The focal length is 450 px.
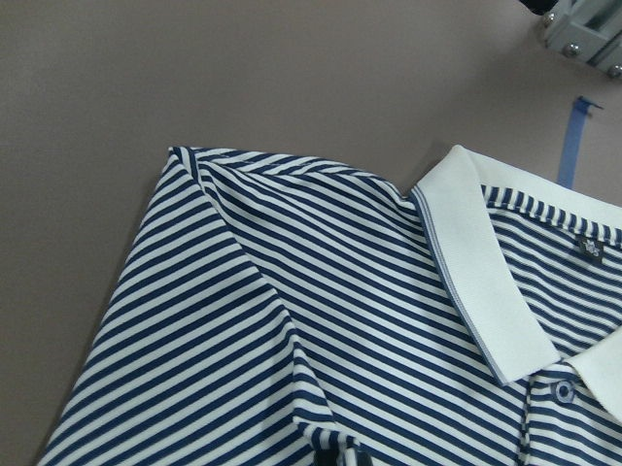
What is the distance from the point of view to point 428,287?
222 millimetres

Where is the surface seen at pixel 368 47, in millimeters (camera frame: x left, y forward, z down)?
(-34, 270, -113)

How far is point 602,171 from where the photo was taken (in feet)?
0.879

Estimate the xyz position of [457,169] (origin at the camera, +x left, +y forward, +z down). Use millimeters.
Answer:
(-76, 237, -35)

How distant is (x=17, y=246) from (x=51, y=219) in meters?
0.017

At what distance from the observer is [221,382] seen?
186mm

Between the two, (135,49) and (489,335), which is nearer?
(489,335)

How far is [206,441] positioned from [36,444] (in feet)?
0.210

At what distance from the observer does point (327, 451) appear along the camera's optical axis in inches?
6.96

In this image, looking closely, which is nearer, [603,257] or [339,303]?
[339,303]

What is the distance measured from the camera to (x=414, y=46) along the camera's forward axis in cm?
27.7

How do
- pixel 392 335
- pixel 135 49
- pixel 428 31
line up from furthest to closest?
1. pixel 428 31
2. pixel 135 49
3. pixel 392 335

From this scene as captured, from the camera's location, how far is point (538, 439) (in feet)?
0.657

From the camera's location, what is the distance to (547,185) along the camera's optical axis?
0.253 m

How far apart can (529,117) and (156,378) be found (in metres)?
0.249

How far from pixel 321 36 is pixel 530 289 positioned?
18.4 cm

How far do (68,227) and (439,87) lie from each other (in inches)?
8.42

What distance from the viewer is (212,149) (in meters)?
0.222

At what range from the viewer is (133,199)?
0.696 ft

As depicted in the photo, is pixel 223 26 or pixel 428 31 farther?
pixel 428 31

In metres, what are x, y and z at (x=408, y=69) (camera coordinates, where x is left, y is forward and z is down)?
(-0.058, 0.270, -0.099)

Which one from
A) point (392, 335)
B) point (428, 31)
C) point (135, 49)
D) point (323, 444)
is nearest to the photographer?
point (323, 444)

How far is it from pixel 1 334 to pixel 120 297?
0.047 metres
